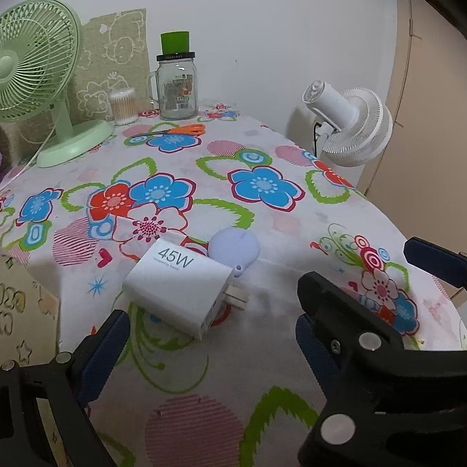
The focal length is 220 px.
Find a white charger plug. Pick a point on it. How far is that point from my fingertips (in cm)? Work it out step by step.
Where the fingertips would meet: at (211, 308), depth ≈ 13.1 cm
White charger plug: at (184, 287), depth ≈ 12.3 cm
Forward = object depth - fingertip depth = 12.3 - 13.1 = -0.8 cm
Right of the fingertips ≈ -1.5 cm
Down from the fingertips ≈ -1.4 cm
Total distance = sqrt(forward^2 + right^2 + down^2) = sqrt((-0.8)^2 + (-1.5)^2 + (-1.4)^2) = 2.2 cm
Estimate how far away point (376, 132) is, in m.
0.398
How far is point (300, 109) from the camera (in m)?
0.597
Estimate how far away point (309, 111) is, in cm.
61.3
